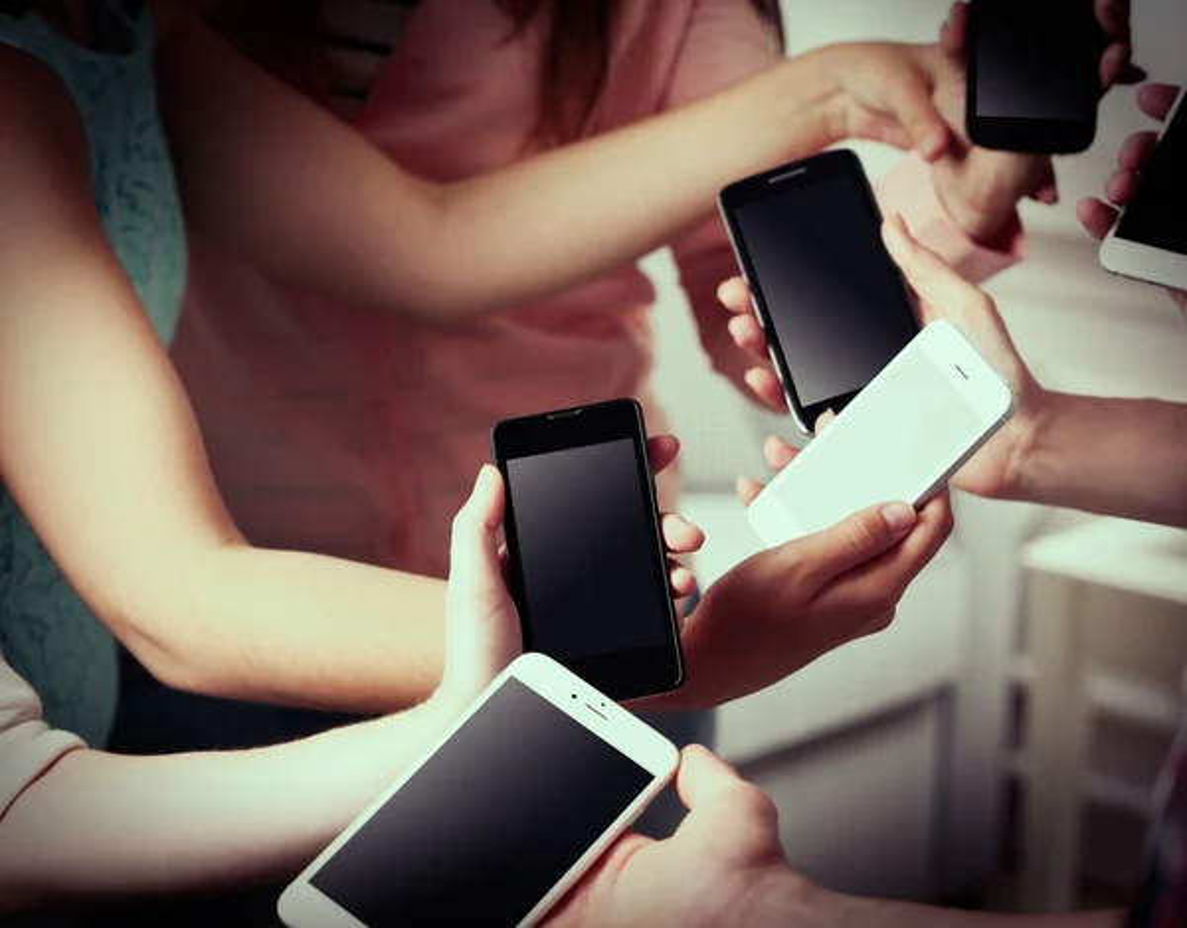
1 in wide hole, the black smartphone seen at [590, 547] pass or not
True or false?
false
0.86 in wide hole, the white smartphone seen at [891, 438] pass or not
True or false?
false
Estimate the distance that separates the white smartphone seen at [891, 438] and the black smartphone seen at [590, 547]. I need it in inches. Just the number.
5.4
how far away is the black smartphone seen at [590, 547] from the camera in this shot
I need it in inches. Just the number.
31.1
